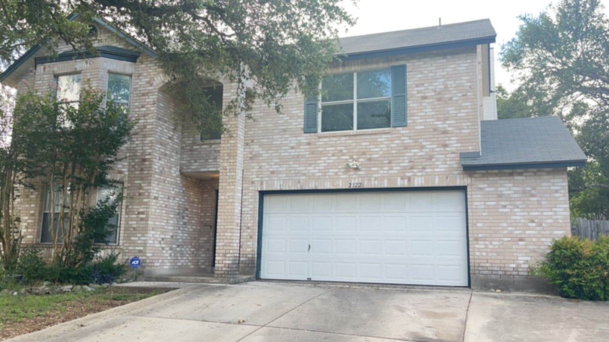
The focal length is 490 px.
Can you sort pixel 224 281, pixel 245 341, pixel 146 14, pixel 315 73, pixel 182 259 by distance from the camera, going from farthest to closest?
pixel 182 259, pixel 224 281, pixel 315 73, pixel 146 14, pixel 245 341

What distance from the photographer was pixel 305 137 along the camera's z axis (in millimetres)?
12430

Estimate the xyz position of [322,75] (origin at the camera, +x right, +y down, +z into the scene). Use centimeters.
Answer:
(35, -191, 983)

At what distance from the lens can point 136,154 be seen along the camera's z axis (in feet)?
42.5

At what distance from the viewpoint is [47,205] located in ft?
44.0

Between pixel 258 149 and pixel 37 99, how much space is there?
554 centimetres

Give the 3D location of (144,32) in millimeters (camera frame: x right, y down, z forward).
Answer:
(-2981, -2581, 9069)

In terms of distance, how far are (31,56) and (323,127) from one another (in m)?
8.96

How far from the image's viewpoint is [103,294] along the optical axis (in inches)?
399

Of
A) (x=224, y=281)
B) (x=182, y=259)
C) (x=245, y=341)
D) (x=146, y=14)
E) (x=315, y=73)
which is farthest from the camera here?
(x=182, y=259)

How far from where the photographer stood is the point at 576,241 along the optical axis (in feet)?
31.8

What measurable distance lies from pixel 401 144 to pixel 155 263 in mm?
6887

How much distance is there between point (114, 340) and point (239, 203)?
246 inches

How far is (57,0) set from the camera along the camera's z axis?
8.53 m

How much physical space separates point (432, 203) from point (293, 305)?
451 centimetres

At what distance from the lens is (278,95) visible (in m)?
12.9

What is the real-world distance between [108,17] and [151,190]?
5.09 metres

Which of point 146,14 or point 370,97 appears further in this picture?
point 370,97

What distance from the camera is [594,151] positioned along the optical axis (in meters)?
22.3

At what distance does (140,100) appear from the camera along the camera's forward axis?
13338mm

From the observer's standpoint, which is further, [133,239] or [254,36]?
[133,239]

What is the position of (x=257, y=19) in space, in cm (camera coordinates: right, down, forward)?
(-84, -272, 875)
